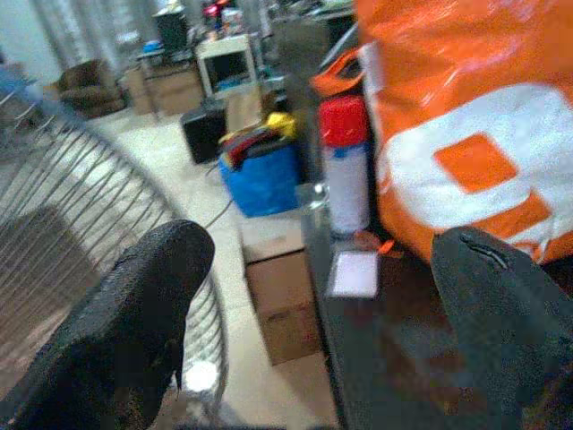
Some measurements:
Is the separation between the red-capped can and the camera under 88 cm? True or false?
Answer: True.
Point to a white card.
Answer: [355, 272]
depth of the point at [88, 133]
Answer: The camera's distance to the point at [88, 133] comes out to 22.3 cm.
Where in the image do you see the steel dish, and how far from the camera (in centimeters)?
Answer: This image doesn't seem to have a steel dish in it.
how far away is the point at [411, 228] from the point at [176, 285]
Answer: The point at [176, 285] and the point at [411, 228] sit about 37.5 cm from each other.
